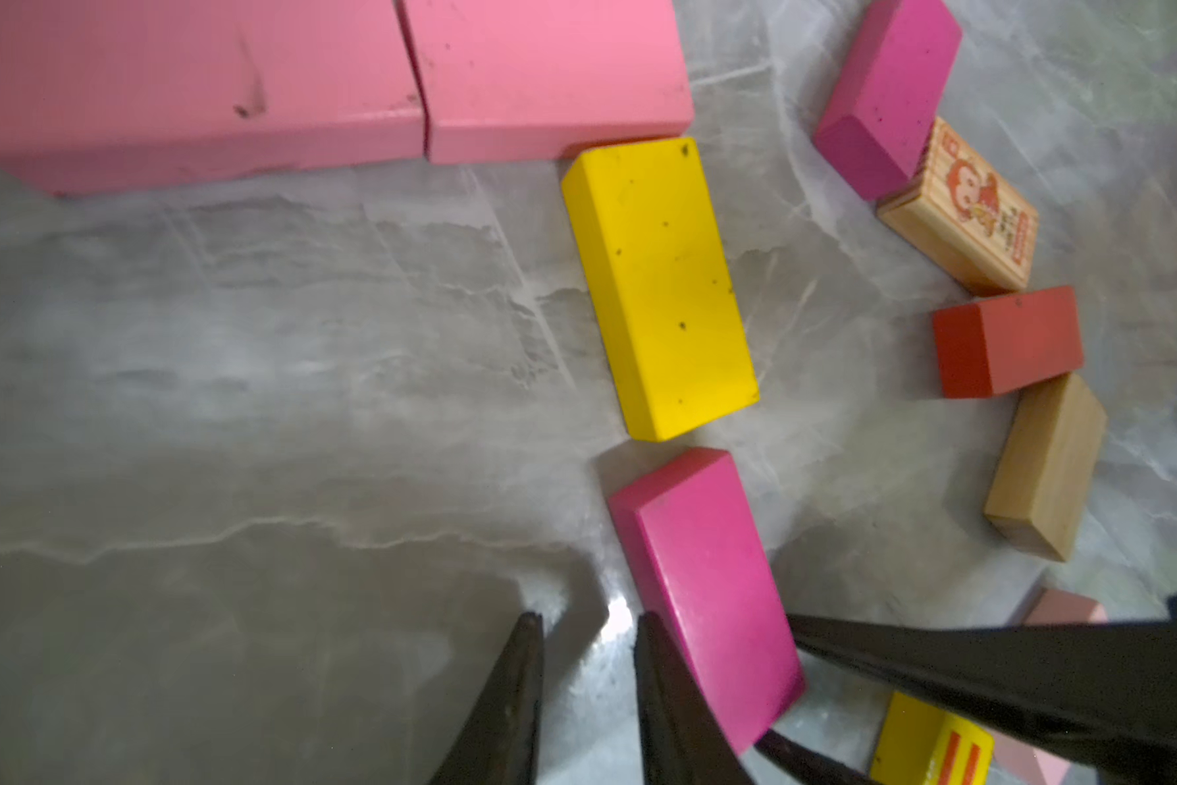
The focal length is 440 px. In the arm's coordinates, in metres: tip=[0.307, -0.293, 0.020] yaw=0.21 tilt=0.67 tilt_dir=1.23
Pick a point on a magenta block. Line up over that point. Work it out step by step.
Magenta block: pixel (705, 588)
Spot straight below the gripper: (574, 625)
Gap right in the image ~ 0.024 m
Gap up in the image ~ 0.009 m
Image right, in the arm's axes = (cos(yaw), sin(yaw)) = (cos(0.21), sin(0.21)) = (0.978, 0.208)
Image up, in the arm's axes = (-sin(yaw), cos(yaw)) = (-0.208, 0.978)
Move = gap right * image right + gap up * image up = 0.024 * (0.978, 0.208) + 0.009 * (-0.208, 0.978) = (0.022, 0.014) m
Goal = tip + move = (0.307, -0.293) + (0.022, 0.014) = (0.329, -0.279) m
Length of the move = sqrt(0.022**2 + 0.014**2) = 0.026 m
Lined up before moving (within 0.02 m)? 0.026 >= 0.02, so no
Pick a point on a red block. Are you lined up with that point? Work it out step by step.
Red block: pixel (1004, 342)
Spot straight below the gripper: (574, 625)
Gap right in the image ~ 0.145 m
Gap up in the image ~ 0.068 m
Image right, in the arm's axes = (cos(yaw), sin(yaw)) = (cos(0.21), sin(0.21)) = (0.978, 0.208)
Image up, in the arm's axes = (-sin(yaw), cos(yaw)) = (-0.208, 0.978)
Move = gap right * image right + gap up * image up = 0.145 * (0.978, 0.208) + 0.068 * (-0.208, 0.978) = (0.128, 0.097) m
Goal = tip + move = (0.307, -0.293) + (0.128, 0.097) = (0.435, -0.196) m
Length of the move = sqrt(0.128**2 + 0.097**2) = 0.161 m
Lined up (within 0.02 m)? 0.161 >= 0.02, so no
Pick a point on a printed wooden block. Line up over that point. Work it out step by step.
Printed wooden block: pixel (964, 205)
Spot straight below the gripper: (574, 625)
Gap right in the image ~ 0.125 m
Gap up in the image ~ 0.108 m
Image right, in the arm's axes = (cos(yaw), sin(yaw)) = (cos(0.21), sin(0.21)) = (0.978, 0.208)
Image up, in the arm's axes = (-sin(yaw), cos(yaw)) = (-0.208, 0.978)
Move = gap right * image right + gap up * image up = 0.125 * (0.978, 0.208) + 0.108 * (-0.208, 0.978) = (0.100, 0.132) m
Goal = tip + move = (0.307, -0.293) + (0.100, 0.132) = (0.407, -0.161) m
Length of the move = sqrt(0.100**2 + 0.132**2) = 0.166 m
Lined up before moving (within 0.02 m)? 0.166 >= 0.02, so no
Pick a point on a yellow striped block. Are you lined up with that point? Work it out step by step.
Yellow striped block: pixel (930, 745)
Spot straight below the gripper: (574, 625)
Gap right in the image ~ 0.105 m
Gap up in the image ~ -0.043 m
Image right, in the arm's axes = (cos(yaw), sin(yaw)) = (cos(0.21), sin(0.21)) = (0.978, 0.208)
Image up, in the arm's axes = (-sin(yaw), cos(yaw)) = (-0.208, 0.978)
Move = gap right * image right + gap up * image up = 0.105 * (0.978, 0.208) + (-0.043) * (-0.208, 0.978) = (0.112, -0.020) m
Goal = tip + move = (0.307, -0.293) + (0.112, -0.020) = (0.419, -0.313) m
Length of the move = sqrt(0.112**2 + (-0.020)**2) = 0.114 m
Lined up (within 0.02 m)? 0.114 >= 0.02, so no
